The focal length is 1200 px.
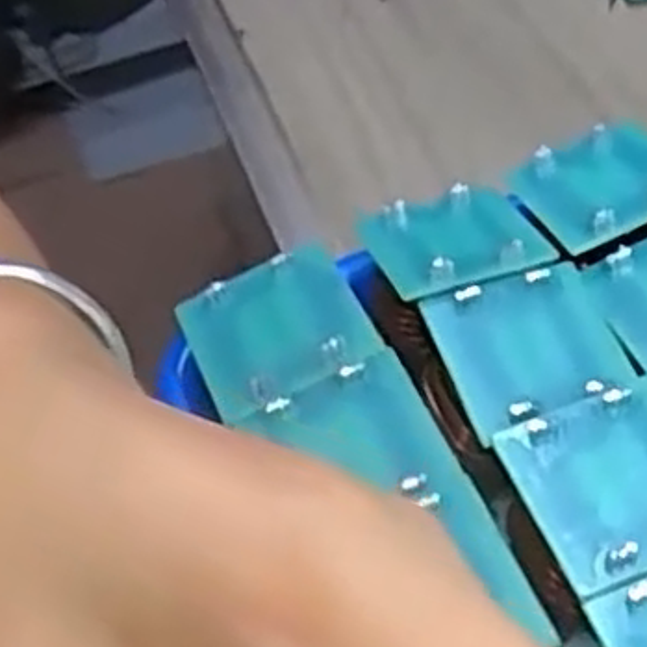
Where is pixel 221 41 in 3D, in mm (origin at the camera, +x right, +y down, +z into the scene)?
(-42, -117, 502)

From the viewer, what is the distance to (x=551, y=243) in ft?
1.075

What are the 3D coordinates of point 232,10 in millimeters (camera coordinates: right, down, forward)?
(-38, -134, 519)

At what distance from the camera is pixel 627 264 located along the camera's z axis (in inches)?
12.80

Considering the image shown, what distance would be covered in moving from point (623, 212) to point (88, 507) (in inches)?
8.44

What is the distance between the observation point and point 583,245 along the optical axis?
32.6cm

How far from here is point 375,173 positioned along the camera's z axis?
43.7 centimetres

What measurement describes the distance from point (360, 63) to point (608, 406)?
0.234 m

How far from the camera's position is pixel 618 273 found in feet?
1.066

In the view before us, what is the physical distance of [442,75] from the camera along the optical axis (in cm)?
46.9

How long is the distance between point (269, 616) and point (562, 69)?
0.361 m

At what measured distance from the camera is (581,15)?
19.00 inches

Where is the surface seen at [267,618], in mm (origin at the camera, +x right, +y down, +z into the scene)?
(-6, 34, 140)

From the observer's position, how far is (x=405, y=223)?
0.347 metres

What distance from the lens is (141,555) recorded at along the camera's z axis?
148 mm
